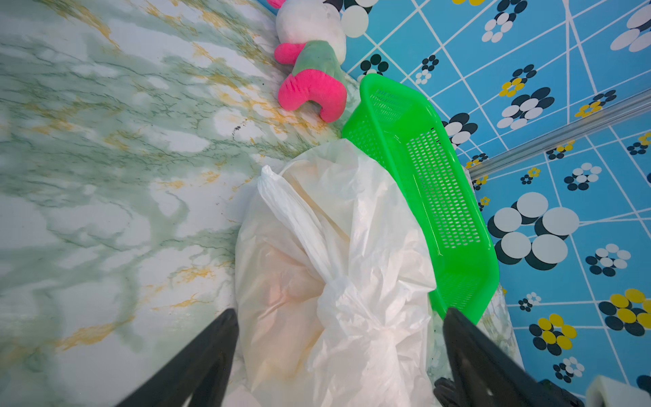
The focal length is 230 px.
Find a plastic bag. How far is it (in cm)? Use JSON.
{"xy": [335, 282], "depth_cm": 16.9}
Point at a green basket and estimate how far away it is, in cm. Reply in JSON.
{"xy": [394, 126], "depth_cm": 51.1}
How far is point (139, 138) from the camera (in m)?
0.212
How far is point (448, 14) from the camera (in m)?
0.441
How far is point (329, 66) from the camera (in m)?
0.321
